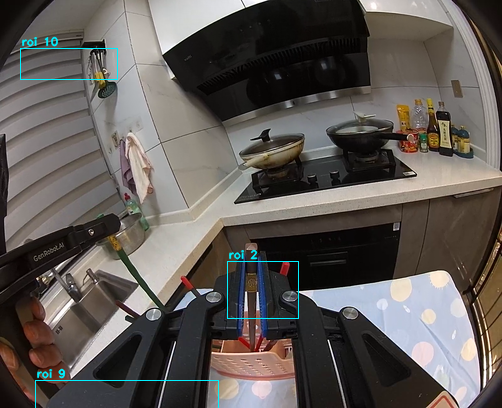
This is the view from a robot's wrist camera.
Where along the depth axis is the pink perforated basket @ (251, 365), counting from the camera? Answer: ~7.8 inches
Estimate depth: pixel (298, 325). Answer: ~2.4 inches
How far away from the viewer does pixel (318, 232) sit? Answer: ~26.0 inches
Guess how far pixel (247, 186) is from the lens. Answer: ~37.9 inches
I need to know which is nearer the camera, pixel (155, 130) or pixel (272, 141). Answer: pixel (155, 130)
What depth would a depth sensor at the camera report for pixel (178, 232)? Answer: ~29.8 inches
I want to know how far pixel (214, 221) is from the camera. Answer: ~29.0 inches
